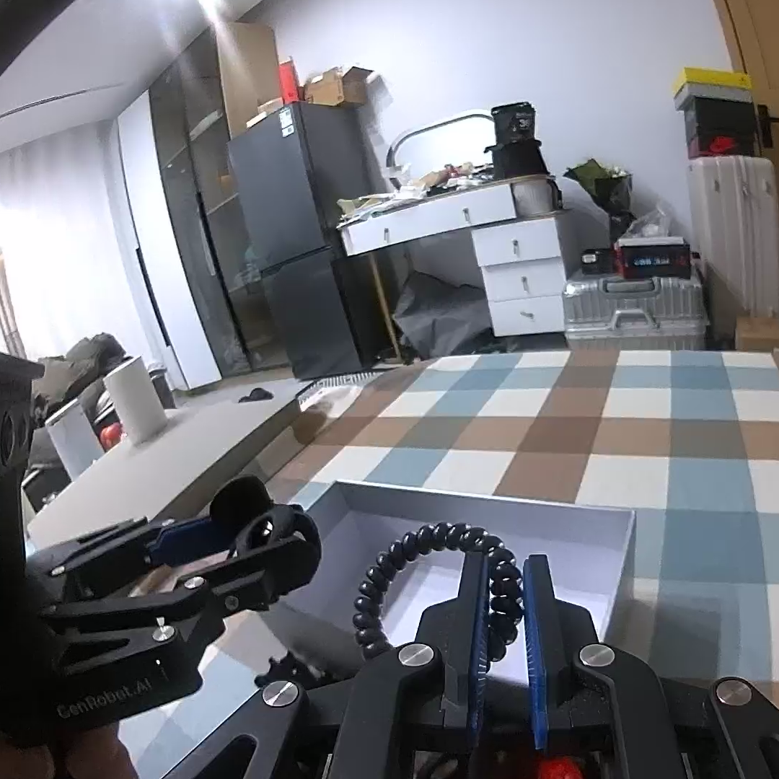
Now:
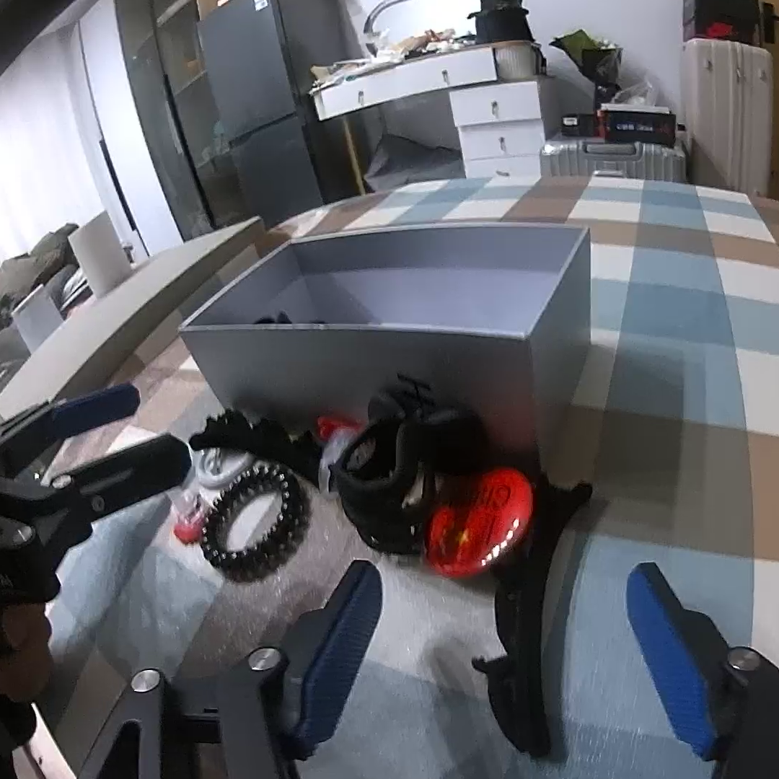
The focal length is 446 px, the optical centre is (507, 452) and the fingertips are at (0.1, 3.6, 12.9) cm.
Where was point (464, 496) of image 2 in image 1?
[524, 776]
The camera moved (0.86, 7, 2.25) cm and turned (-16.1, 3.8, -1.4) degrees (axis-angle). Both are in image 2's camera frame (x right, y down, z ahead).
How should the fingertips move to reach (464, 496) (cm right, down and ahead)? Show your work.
Match in image 1: (524, 776)
Lens distortion: too large to triangulate
Estimated depth ≈ 15.1 cm
Right of the camera = (x − centre x) × depth ÷ focal length = (464 − 507) × 15.1 ÷ 446 = -1.5 cm
Down from the camera = (y − centre y) × depth ÷ focal length = (496 − 452) × 15.1 ÷ 446 = 1.5 cm
From the fingertips = (right, down, depth) − fingertips = (-1.5, 1.5, 15.1) − (0.1, 3.6, 12.9) = (-1.6, -2.1, 2.2) cm
Between the fingers? no
